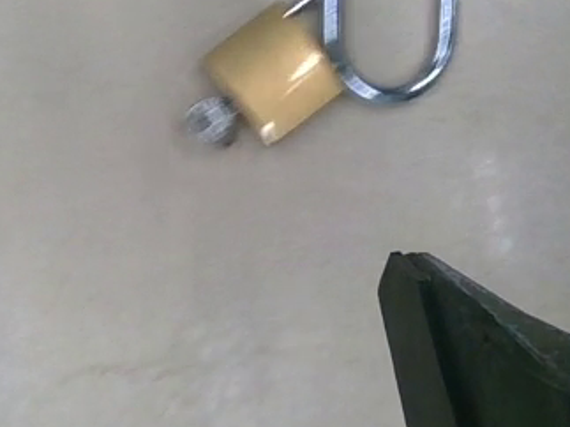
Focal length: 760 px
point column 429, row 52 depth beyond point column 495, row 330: 0.158 m
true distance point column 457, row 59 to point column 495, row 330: 0.176 m
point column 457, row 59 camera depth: 0.262 m
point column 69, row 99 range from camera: 0.248 m
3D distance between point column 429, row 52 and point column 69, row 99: 0.123 m
